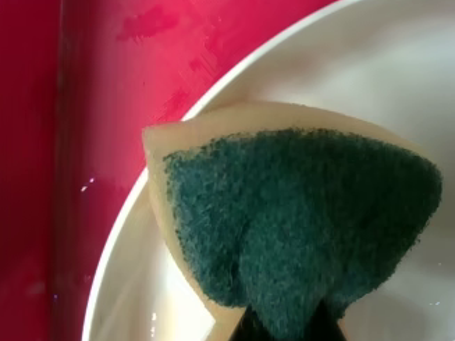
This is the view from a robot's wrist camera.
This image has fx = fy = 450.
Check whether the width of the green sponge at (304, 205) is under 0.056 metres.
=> Yes
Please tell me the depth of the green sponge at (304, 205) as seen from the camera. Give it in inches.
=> 3.3 inches
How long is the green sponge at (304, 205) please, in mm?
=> 55 millimetres
